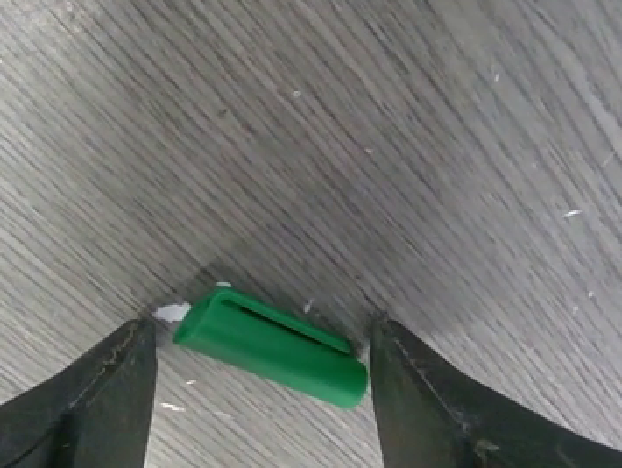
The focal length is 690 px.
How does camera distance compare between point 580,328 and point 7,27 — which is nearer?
point 7,27

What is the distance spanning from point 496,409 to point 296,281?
59 mm

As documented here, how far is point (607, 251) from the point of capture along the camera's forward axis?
143mm

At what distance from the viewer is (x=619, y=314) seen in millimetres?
152

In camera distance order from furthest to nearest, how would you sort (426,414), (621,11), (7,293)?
(7,293) > (621,11) > (426,414)

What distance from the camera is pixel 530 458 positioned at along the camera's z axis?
73 millimetres

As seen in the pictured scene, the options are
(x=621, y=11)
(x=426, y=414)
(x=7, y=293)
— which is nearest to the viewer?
(x=426, y=414)

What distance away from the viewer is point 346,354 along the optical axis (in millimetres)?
151

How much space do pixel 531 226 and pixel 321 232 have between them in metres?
0.042

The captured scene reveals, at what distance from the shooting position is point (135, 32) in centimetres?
11.3

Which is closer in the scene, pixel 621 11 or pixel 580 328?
pixel 621 11

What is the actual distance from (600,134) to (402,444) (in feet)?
0.220

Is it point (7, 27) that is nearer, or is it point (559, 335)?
point (7, 27)

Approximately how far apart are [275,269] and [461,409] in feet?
0.191

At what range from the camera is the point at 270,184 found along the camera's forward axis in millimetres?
130

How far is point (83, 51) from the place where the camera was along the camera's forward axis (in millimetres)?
114

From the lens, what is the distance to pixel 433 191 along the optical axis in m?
0.133

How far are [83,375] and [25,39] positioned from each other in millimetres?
57

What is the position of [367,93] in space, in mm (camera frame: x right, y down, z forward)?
(10, -24, 122)

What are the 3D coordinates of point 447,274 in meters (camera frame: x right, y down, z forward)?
(0.028, 0.008, 0.144)

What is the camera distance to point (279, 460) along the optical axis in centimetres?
17.3

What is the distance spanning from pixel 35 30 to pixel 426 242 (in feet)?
0.270

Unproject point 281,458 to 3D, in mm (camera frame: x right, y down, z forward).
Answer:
(-8, 56, 172)
